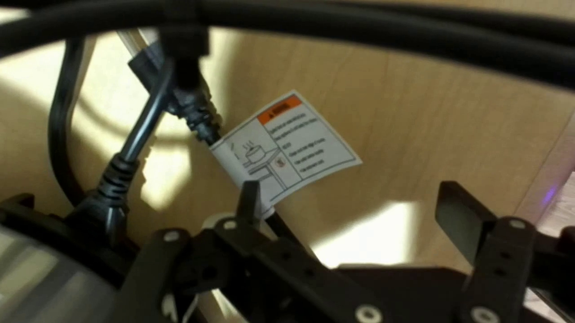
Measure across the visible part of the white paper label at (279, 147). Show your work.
True size ≈ 4.4 cm
Edges: (255, 113), (306, 184)
Size in the image = √((306 - 255)² + (184 - 113)²) = 87 px
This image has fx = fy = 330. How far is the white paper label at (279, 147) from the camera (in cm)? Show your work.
Distance = focal length × true size / size in the image = 330 × 4.4 / 87 = 16.7 cm
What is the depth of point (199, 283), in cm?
11.3
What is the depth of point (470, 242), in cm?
13.4
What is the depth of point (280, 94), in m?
0.166
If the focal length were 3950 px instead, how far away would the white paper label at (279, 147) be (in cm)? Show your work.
Distance = focal length × true size / size in the image = 3950 × 4.4 / 87 = 199.8 cm
